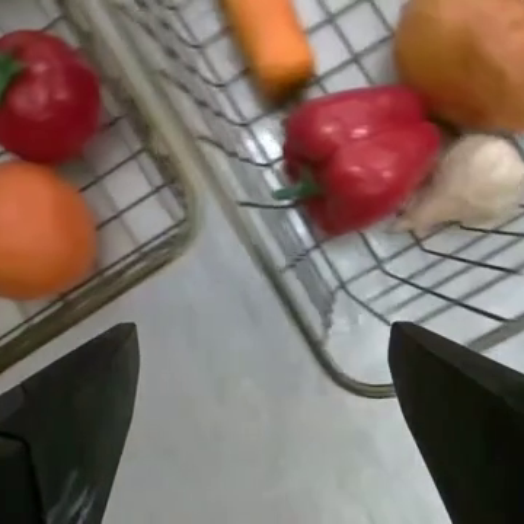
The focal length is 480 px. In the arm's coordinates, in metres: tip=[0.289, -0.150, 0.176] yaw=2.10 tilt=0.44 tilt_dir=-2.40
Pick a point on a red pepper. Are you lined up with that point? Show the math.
Red pepper: pixel (363, 137)
Going straight down, the gripper lands at: (270, 317)
Gap right in the image ≈ 0.044 m
Gap up in the image ≈ 0.087 m
Image right, in the arm's axes = (cos(yaw), sin(yaw)) = (cos(2.10), sin(2.10)) = (-0.505, 0.863)
Image up, in the arm's axes = (-sin(yaw), cos(yaw)) = (-0.863, -0.505)
Move = gap right × image right + gap up × image up = 0.044 × (-0.505, 0.863) + 0.087 × (-0.863, -0.505) = (-0.097, -0.006) m
Target = tip + move = (0.289, -0.150) + (-0.097, -0.006) = (0.192, -0.156) m
Length of the move = √((-0.097)² + (-0.006)²) = 0.097 m
Lined up (within 0.02 m)? 0.097 ≥ 0.02, so no
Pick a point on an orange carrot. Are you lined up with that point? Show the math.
Orange carrot: pixel (268, 31)
Going straight down, the gripper lands at: (270, 317)
Gap right in the image ≈ 0.000 m
Gap up in the image ≈ 0.154 m
Image right, in the arm's axes = (cos(yaw), sin(yaw)) = (cos(2.10), sin(2.10)) = (-0.505, 0.863)
Image up, in the arm's axes = (-sin(yaw), cos(yaw)) = (-0.863, -0.505)
Move = gap right × image right + gap up × image up = 0.000 × (-0.505, 0.863) + 0.154 × (-0.863, -0.505) = (-0.133, -0.078) m
Target = tip + move = (0.289, -0.150) + (-0.133, -0.078) = (0.156, -0.228) m
Length of the move = √((-0.133)² + (-0.078)²) = 0.154 m
Lined up (within 0.02 m)? 0.154 ≥ 0.02, so no
